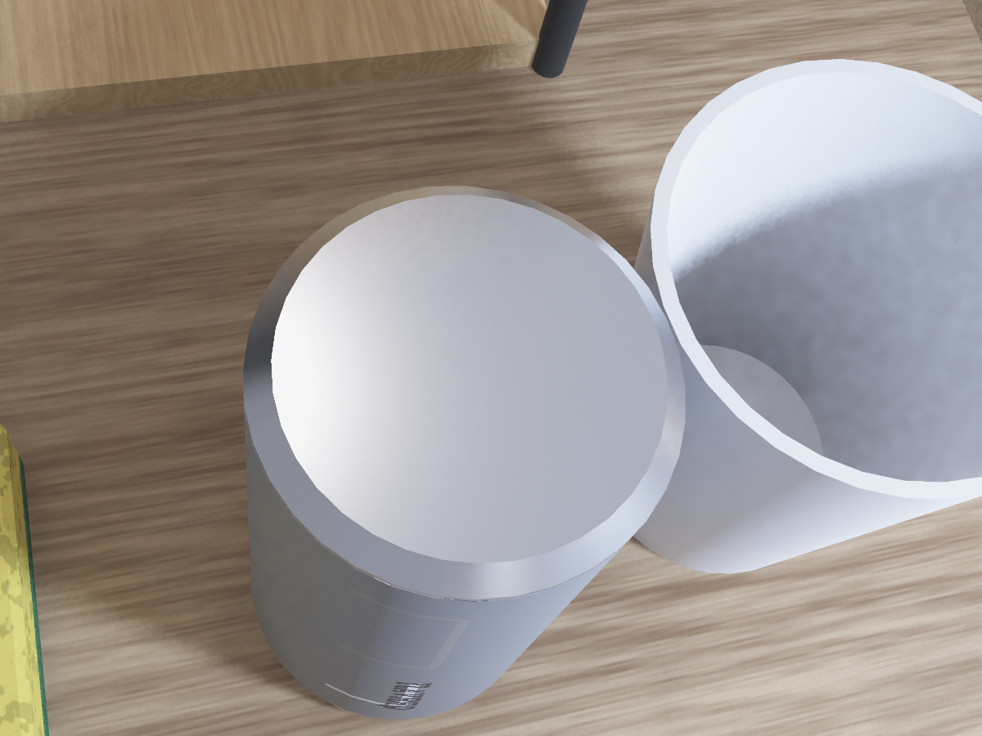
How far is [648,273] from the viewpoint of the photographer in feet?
0.742

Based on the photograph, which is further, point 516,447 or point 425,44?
point 425,44

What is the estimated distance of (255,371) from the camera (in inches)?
7.18

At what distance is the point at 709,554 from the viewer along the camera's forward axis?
28.8 cm

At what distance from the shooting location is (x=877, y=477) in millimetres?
212

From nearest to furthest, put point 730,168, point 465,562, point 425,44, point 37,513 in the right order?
point 465,562, point 730,168, point 37,513, point 425,44

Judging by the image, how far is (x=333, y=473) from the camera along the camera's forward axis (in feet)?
0.577

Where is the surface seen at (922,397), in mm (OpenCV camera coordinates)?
(96, 7, 284)

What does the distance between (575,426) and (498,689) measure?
124mm

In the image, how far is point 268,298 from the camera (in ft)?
0.617

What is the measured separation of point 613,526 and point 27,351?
17.8 cm

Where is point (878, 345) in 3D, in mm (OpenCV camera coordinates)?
(90, -5, 297)

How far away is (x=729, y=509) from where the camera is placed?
0.251 metres

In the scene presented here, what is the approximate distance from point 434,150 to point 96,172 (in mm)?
87

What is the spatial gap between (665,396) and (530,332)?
22mm

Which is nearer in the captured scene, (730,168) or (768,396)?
(730,168)

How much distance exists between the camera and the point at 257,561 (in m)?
0.235

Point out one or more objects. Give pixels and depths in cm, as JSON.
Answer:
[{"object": "can", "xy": [446, 440], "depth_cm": 18.0}]
